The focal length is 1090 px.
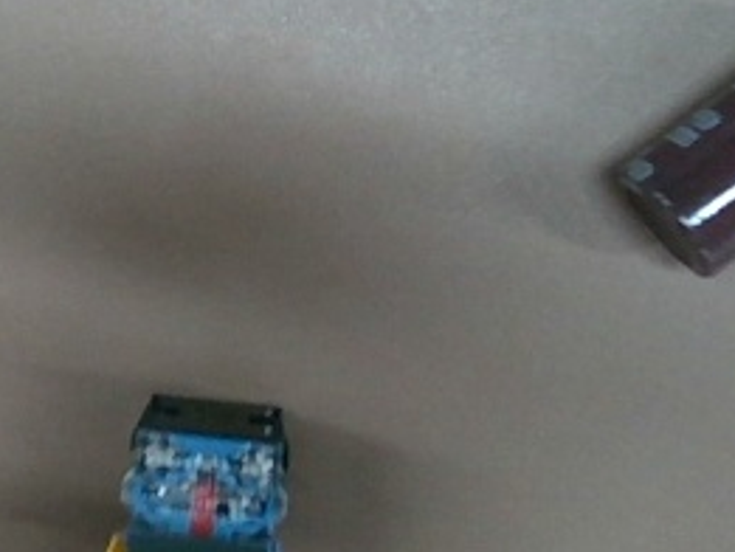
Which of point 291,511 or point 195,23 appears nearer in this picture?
point 195,23

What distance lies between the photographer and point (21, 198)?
0.244m

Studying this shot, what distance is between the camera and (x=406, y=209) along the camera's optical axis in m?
0.251

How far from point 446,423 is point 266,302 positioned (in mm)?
52

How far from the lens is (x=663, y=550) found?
0.272 meters

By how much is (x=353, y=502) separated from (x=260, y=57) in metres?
0.107

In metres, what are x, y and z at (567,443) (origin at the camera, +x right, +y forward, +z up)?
(0.046, 0.265, -0.040)

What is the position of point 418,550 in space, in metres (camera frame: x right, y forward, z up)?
(0.012, 0.268, -0.067)

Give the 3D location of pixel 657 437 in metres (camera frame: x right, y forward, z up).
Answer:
(0.067, 0.266, -0.038)

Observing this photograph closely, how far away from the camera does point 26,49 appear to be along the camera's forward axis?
0.779ft

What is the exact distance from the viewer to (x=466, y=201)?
0.252m

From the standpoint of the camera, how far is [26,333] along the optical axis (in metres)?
0.250

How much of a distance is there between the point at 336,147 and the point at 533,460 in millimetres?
88

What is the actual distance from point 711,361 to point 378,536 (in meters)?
0.087

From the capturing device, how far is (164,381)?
255 mm

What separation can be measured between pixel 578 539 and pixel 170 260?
0.391 feet

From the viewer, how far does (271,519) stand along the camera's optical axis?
23.7 cm

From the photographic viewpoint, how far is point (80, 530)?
10.29 inches

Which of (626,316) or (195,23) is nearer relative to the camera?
(195,23)
